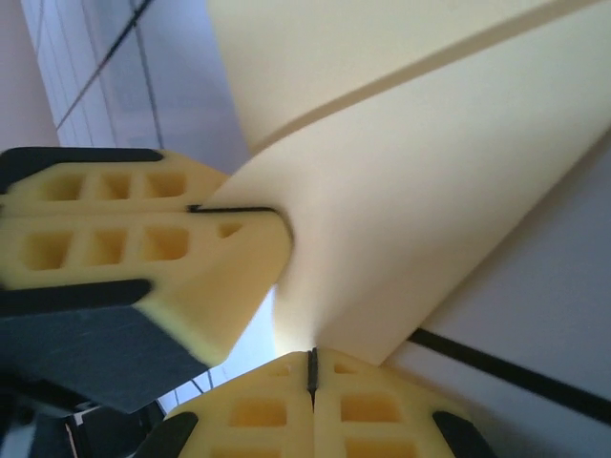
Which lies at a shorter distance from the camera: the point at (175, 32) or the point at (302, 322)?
the point at (302, 322)
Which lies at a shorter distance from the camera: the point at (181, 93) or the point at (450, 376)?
the point at (450, 376)
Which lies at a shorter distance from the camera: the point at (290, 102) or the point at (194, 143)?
the point at (290, 102)
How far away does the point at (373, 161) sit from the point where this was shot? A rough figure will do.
0.07 m
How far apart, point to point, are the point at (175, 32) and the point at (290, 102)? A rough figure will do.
0.07 m
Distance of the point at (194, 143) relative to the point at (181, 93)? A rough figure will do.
0.02 m
